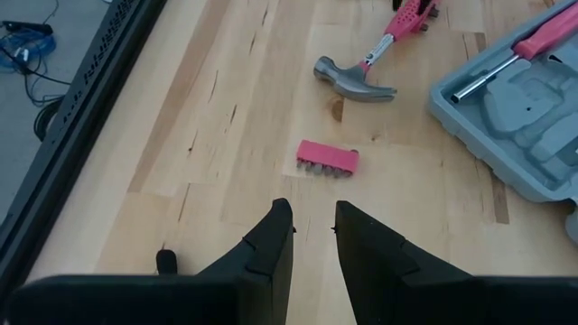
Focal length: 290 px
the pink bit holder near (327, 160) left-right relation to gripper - Right
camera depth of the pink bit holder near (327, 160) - 24 centimetres
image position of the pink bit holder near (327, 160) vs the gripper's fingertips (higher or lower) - Higher
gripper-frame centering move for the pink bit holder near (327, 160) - Right: 2 centimetres, down: 2 centimetres
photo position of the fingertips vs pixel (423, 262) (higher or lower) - Higher
